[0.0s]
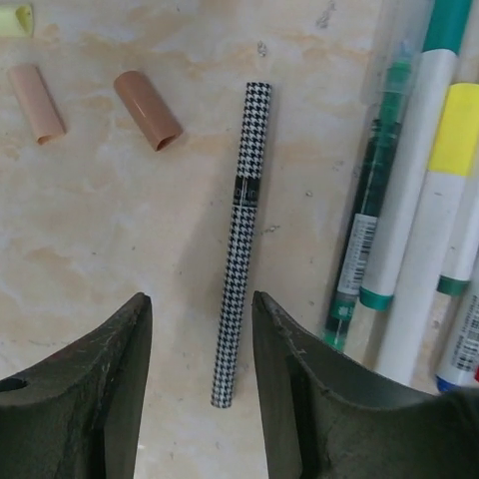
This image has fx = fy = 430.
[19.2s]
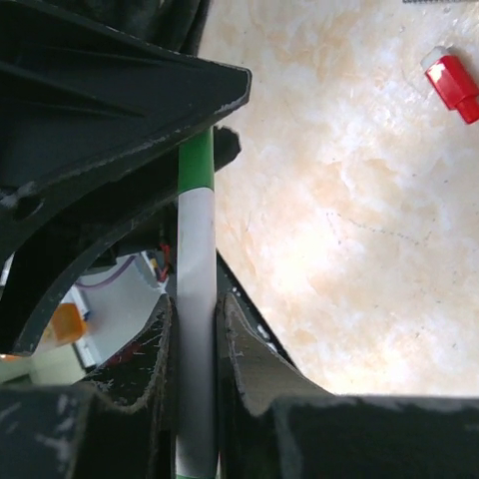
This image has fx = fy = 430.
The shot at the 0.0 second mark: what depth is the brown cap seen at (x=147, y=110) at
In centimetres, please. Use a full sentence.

The brown cap seen at (x=147, y=110) has a depth from the camera of 16.6 centimeters.

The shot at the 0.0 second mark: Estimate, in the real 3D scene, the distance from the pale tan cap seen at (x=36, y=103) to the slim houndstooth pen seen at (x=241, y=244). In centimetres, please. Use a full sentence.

Taking depth into account, the pale tan cap seen at (x=36, y=103) and the slim houndstooth pen seen at (x=241, y=244) are 10.2 centimeters apart.

